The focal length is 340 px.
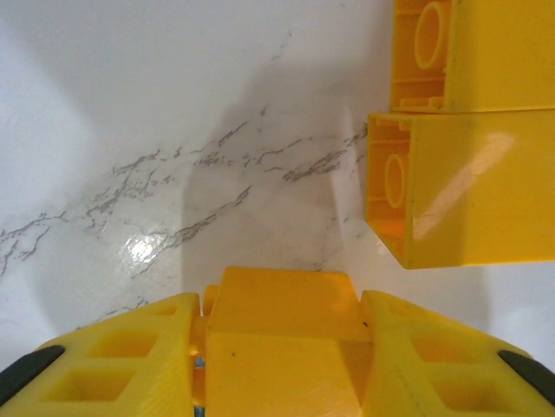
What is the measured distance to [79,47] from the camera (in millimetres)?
87

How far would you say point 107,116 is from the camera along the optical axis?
0.092m

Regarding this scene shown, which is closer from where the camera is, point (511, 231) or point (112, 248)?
point (511, 231)

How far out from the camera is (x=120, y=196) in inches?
3.87

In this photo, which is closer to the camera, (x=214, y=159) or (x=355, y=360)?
(x=355, y=360)

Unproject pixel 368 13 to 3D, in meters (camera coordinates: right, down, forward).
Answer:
(0.023, -0.049, 0.086)

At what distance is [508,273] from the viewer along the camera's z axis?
108 millimetres

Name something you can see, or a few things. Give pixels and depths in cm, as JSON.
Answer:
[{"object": "yellow lego", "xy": [279, 304], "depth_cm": 8.6}, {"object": "marble table", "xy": [131, 130], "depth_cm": 9.3}]

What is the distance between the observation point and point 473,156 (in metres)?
0.065

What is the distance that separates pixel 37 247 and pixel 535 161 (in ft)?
0.427

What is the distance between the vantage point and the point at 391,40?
0.088 metres

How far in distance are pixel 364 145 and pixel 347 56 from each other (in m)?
0.024

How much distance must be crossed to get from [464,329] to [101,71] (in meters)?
0.106

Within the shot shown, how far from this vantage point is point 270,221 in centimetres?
10.1

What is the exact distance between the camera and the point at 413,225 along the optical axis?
6.9cm

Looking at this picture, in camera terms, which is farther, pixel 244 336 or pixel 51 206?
pixel 51 206

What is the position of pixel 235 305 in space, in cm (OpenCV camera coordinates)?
(-1.0, 2.4, 8.4)

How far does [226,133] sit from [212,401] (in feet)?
0.220
